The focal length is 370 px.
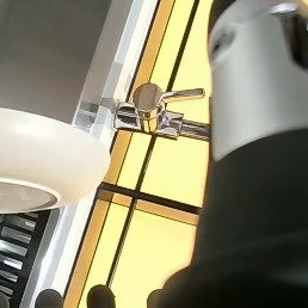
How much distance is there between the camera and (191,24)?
72.4 cm

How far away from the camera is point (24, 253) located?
16.63 inches

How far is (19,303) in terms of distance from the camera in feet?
1.346

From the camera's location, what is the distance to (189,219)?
59.1 centimetres

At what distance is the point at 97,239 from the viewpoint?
1.927ft

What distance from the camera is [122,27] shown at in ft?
1.764

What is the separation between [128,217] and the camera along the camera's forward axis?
599mm
